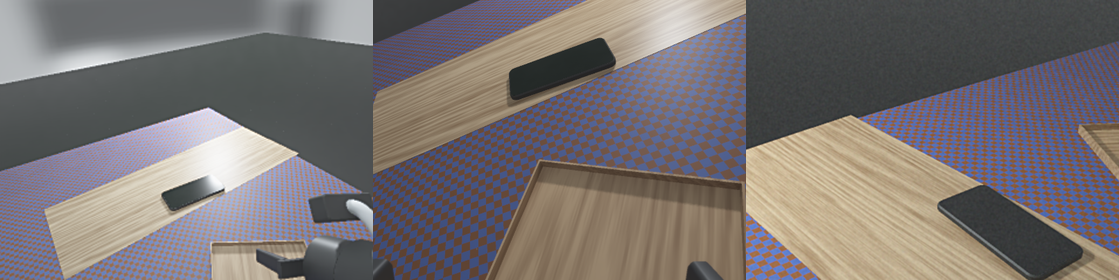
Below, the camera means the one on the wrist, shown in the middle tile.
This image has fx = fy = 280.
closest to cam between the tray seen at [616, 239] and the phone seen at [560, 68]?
It looks like the tray is nearer.
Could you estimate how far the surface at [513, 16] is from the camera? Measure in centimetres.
That's 58.4cm.
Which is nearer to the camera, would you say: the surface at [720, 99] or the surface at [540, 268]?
The surface at [540, 268] is in front.
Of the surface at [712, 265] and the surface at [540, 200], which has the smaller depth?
The surface at [712, 265] is closest.
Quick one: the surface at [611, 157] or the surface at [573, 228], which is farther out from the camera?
The surface at [611, 157] is the more distant one.
